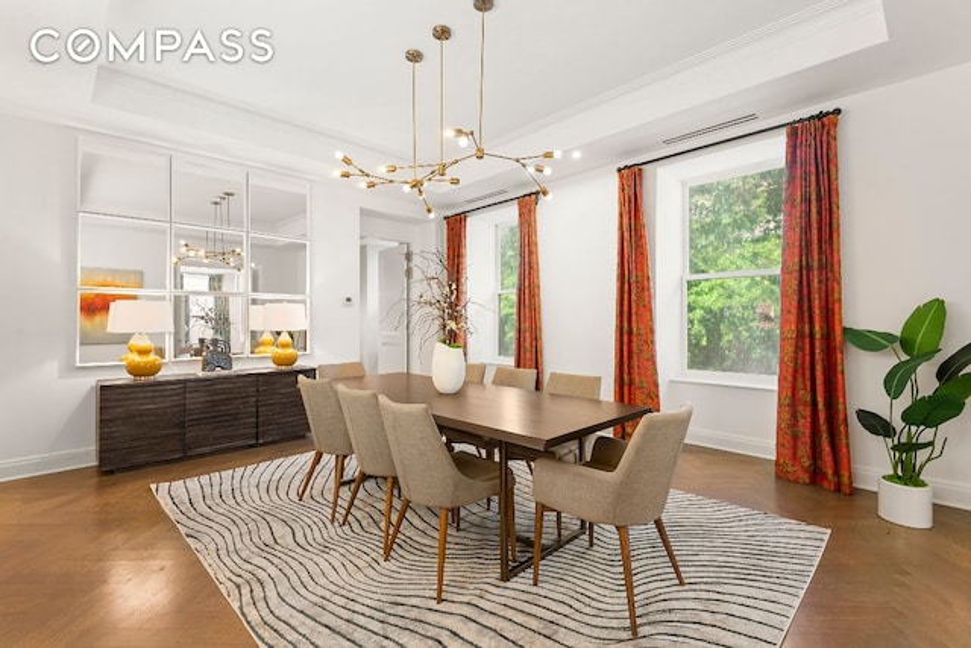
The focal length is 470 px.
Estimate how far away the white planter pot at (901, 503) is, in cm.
276.2
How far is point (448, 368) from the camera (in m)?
3.062
